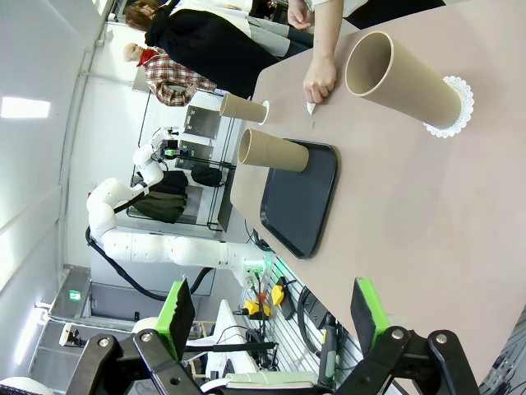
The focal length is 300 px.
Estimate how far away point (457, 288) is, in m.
0.315
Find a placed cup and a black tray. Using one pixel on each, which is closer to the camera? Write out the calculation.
Placed cup: pixel (265, 150), depth: about 66.1 cm
Black tray: pixel (297, 197), depth: about 74.4 cm
Compare the depths: 66.1 < 74.4
Closer: placed cup
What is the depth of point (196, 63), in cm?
179.2
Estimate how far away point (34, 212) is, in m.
2.751
